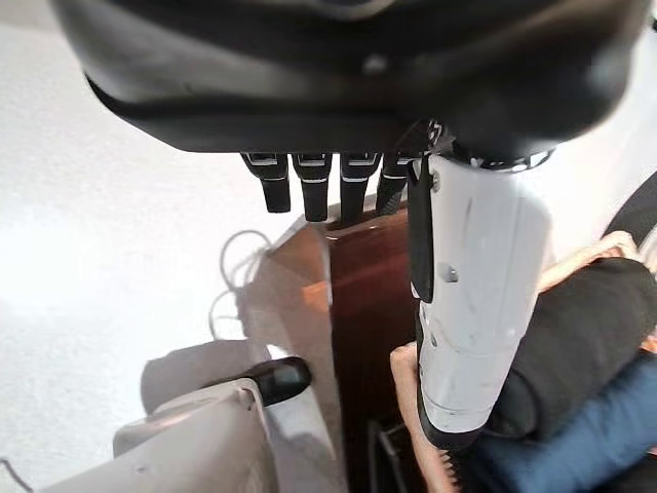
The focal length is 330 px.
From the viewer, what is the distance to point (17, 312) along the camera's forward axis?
48.1 cm

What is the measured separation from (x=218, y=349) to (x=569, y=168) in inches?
35.83

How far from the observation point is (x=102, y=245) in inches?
20.91

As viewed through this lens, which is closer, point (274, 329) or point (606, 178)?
point (274, 329)

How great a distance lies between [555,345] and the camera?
0.755 feet

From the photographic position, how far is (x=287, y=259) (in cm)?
59.8

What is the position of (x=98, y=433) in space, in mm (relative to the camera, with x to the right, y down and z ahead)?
(-336, 271, 467)

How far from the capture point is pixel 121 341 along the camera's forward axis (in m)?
0.502

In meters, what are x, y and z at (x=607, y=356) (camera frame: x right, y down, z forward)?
(0.203, 0.087, 0.250)

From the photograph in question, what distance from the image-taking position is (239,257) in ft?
1.905

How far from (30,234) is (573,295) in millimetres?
702

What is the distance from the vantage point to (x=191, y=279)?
550mm

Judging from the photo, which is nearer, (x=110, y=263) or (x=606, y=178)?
(x=110, y=263)

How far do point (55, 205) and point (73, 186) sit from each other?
4.0 cm

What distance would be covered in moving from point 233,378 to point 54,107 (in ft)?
1.811

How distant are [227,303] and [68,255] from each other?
251mm

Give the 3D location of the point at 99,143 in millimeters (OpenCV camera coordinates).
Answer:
(-410, -168, 574)

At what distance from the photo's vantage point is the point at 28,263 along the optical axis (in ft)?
1.642

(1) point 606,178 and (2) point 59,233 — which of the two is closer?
(2) point 59,233

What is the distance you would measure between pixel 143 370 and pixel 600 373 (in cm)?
55.5

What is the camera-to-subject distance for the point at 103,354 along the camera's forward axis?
0.492 meters
